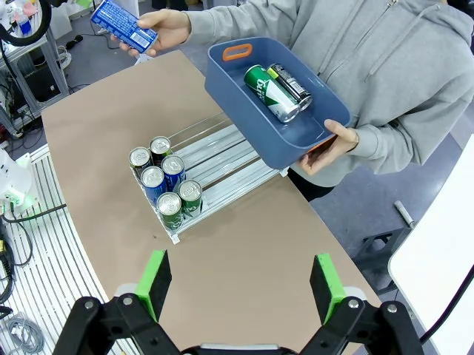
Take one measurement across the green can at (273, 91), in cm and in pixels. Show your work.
Actual size: about 5.0 cm
Edges: (262, 101), (280, 85)
Size in the image = sqrt((280 - 262)^2 + (101 - 85)^2) = 24 px
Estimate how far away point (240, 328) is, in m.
0.581
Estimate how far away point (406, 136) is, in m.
0.514
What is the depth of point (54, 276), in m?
0.671
